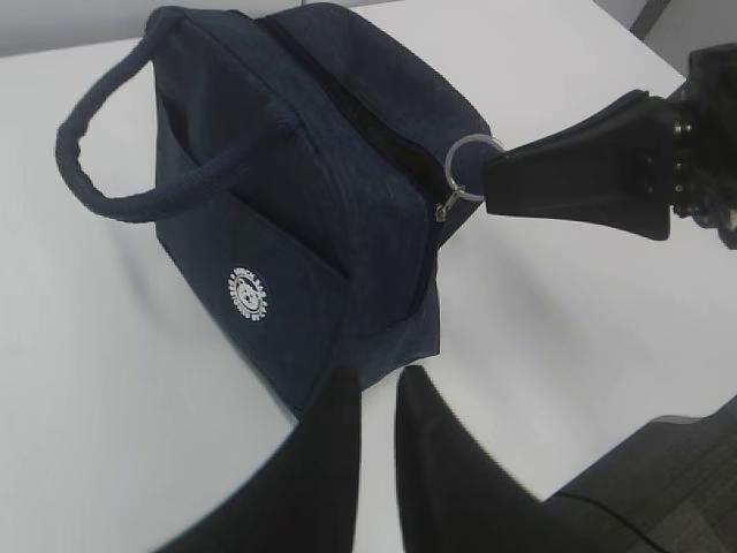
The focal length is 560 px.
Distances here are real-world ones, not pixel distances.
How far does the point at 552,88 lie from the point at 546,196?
47.6 cm

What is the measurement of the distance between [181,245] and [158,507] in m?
0.17

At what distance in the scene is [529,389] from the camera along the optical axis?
0.45 metres

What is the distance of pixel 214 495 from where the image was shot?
355 mm

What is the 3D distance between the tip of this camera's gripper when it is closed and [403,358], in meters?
0.26

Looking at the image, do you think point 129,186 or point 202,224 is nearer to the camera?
point 202,224

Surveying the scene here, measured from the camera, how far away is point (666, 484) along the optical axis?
1168mm

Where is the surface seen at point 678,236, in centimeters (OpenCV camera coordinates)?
(31.7, -2.3, 58.5)

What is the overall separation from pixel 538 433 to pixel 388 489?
0.414 ft

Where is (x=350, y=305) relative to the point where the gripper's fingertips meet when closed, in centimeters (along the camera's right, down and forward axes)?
(-1.2, -1.1, 17.1)

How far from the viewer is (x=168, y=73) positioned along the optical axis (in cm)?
32.4

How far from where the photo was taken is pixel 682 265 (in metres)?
0.56

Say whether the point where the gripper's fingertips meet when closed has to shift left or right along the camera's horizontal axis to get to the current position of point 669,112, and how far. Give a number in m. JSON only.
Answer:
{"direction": "right", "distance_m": 0.124}

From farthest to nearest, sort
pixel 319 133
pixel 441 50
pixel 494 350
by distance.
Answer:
pixel 441 50
pixel 494 350
pixel 319 133

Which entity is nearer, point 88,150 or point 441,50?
point 88,150

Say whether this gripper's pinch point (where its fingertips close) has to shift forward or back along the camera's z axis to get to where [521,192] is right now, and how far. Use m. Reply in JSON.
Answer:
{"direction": "forward", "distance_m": 0.156}

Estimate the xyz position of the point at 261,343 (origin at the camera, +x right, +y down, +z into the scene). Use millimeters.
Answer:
(-68, 54, 362)

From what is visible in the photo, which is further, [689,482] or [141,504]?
[689,482]

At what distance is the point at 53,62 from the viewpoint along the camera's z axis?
539mm

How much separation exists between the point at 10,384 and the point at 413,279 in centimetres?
27.2

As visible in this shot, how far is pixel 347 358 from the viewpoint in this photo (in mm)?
314

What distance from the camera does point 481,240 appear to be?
0.53 meters

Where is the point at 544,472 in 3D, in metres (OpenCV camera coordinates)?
(0.127, 0.155, 0.413)

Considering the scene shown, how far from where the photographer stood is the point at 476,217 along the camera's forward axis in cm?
54.0

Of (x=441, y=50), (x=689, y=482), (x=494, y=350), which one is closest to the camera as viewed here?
(x=494, y=350)

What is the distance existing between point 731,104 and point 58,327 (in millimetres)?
411
